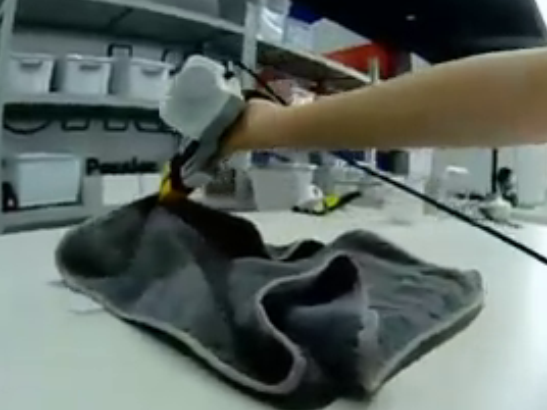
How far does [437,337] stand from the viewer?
0.979ft

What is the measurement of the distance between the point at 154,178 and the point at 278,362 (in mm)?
2301

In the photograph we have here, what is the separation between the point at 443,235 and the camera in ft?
3.201

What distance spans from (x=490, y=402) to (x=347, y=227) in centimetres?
84.0

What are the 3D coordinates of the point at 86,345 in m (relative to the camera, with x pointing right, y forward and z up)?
(-0.127, 0.261, -0.090)

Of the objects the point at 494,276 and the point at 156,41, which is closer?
the point at 494,276

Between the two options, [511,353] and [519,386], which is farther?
[511,353]

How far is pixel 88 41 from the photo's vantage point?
8.252 feet

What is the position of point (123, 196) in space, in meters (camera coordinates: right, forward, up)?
(-0.792, 2.216, 0.064)

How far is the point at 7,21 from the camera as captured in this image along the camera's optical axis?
1.577 metres

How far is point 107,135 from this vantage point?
268.9cm

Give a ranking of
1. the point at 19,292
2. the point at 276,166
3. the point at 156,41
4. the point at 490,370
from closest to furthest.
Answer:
the point at 490,370 < the point at 19,292 < the point at 156,41 < the point at 276,166

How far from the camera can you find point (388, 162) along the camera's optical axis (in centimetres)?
504.6

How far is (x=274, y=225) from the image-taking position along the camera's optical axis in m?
1.011

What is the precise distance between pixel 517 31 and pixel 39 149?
15.924ft

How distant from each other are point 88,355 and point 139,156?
110.32 inches

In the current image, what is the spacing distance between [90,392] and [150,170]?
289.3 centimetres

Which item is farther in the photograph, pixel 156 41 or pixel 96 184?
pixel 156 41

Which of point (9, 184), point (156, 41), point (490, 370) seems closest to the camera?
point (490, 370)

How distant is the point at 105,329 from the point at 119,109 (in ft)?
7.890

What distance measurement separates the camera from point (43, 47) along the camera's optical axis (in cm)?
229.1

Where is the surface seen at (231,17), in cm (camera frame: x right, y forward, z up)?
(-30.3, 297.8, 139.5)

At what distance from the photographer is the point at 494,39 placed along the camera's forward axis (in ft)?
14.849
